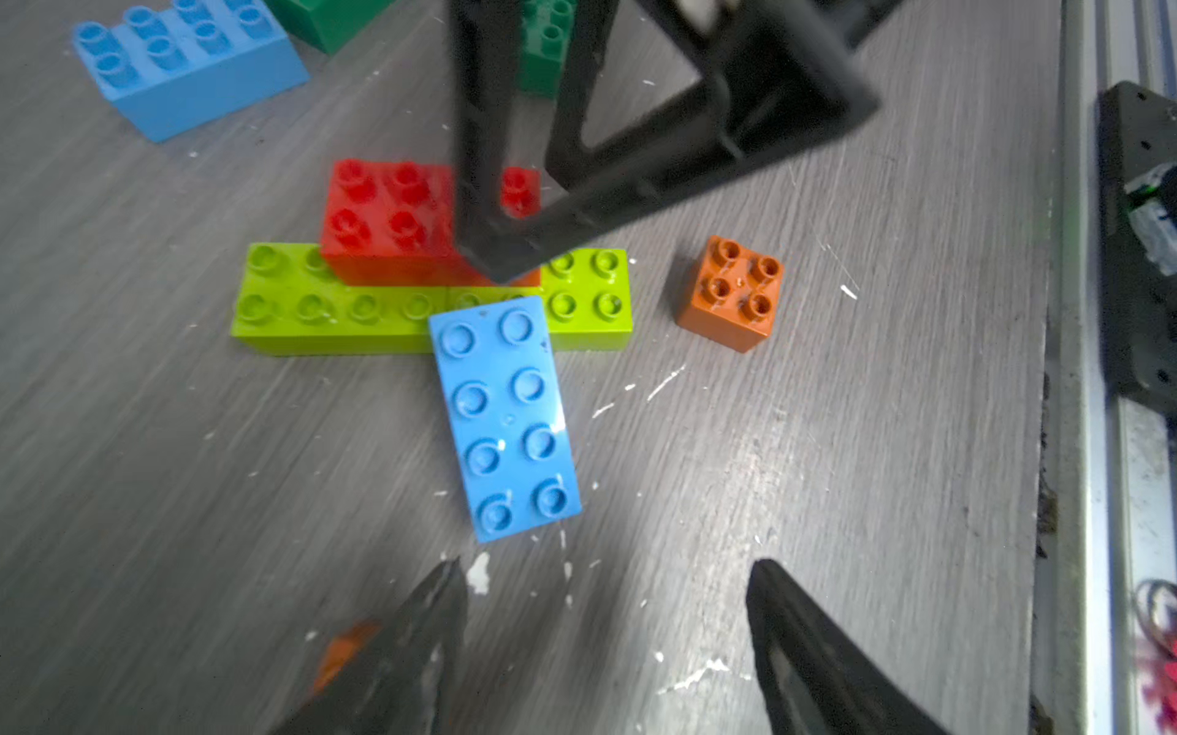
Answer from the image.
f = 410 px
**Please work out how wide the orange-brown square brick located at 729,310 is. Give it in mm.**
32 millimetres

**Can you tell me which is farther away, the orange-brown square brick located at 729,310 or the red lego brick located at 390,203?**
The orange-brown square brick

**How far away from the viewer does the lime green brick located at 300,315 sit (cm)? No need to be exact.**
13 centimetres

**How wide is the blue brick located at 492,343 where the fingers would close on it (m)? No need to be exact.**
0.03 metres

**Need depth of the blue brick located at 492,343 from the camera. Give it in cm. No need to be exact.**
12 centimetres

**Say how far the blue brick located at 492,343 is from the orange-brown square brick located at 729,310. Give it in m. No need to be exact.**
0.09 metres

